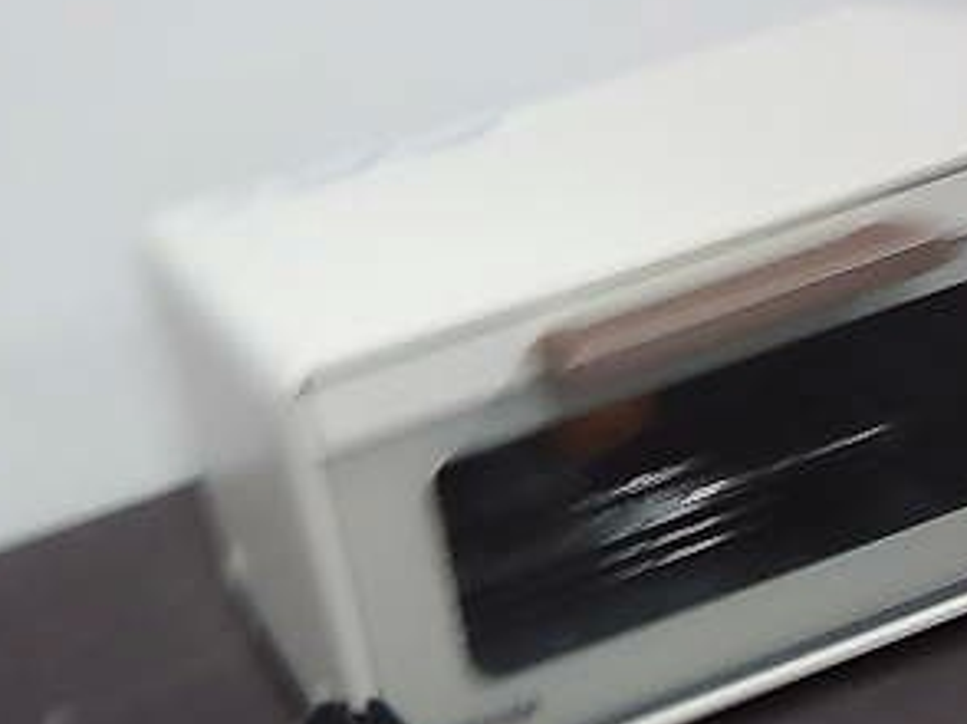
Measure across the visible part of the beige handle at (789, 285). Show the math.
Real span ≈ 14.2 cm
Edge pixels: (542, 368), (945, 234)
Span in the image = √((945 − 542)² + (368 − 234)²) = 425 px
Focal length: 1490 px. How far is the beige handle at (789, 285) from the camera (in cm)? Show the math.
Depth = focal length × real span ÷ span in the image = 1490 × 14.2 ÷ 425 = 49.8 cm
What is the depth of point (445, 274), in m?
0.474
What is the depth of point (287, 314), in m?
0.472
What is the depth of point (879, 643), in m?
0.550
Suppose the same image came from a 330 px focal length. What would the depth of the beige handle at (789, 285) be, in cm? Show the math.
Depth = focal length × real span ÷ span in the image = 330 × 14.2 ÷ 425 = 11.0 cm
